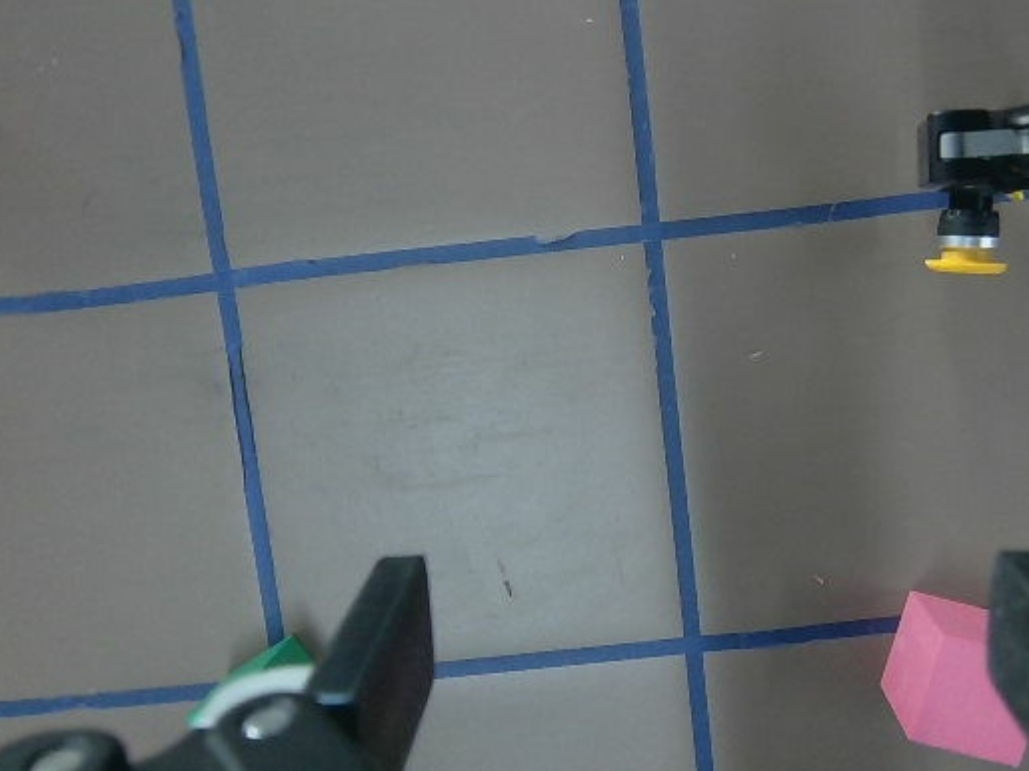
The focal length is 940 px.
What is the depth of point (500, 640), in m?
0.54
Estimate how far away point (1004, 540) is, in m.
0.53
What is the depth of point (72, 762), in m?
0.09
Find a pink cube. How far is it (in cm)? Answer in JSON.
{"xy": [948, 704], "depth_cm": 47.1}
